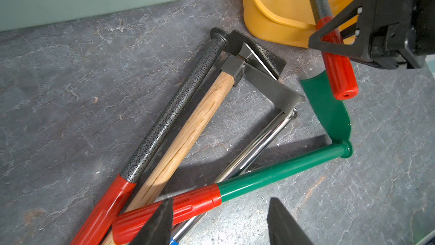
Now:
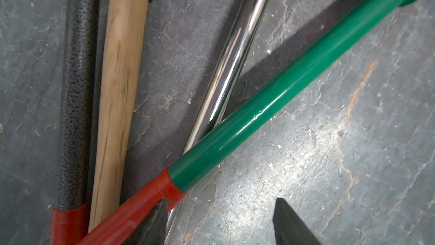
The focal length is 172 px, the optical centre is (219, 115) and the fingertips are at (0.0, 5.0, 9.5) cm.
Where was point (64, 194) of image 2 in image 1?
[135, 170]
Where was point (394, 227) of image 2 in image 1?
out of view
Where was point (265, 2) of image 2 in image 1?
[287, 123]
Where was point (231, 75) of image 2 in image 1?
[260, 148]
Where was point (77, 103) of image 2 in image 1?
[173, 119]
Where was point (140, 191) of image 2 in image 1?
[198, 190]
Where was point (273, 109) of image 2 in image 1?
[277, 178]
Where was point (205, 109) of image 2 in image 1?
[241, 160]
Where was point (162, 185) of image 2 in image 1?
[213, 192]
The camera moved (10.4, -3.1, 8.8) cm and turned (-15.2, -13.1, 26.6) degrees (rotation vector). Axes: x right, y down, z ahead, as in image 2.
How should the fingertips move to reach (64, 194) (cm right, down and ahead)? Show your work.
In image 1: (135, 170)
Lens distortion: small
Corrected for the turn = (135, 170) rotated by (15.2, 13.1, -26.6) degrees = (201, 141)
Parallax in x = 201 - 64 = 137 px
Pixels from centre = 201 - 219 = -18 px
Depth = (focal length * move right - pixels from centre * move ahead) / parallax = (172 * 10.4 - (-18) * 8.8) / 137 = (1788.8 - (-158.4)) / 137 = 1947.2 / 137 = 14.2 cm
Right of the camera ≈ -12.8 cm
Down from the camera ≈ 6.2 cm
Offset = (right, down, depth) - fingertips = (-12.8, 6.2, 14.2) - (0.0, 5.0, 9.5) = (-12.8, 1.2, 4.7) cm
Between the fingers? no
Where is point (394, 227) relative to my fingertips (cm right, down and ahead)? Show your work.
In image 1: out of view, so can't triangulate
Depth ≈ 15.8 cm
Right of the camera ≈ 16.2 cm
Down from the camera ≈ 9.7 cm
Offset = (right, down, depth) - fingertips = (16.2, 9.7, 15.8) - (0.0, 5.0, 9.5) = (16.2, 4.7, 6.3) cm
Between the fingers? no
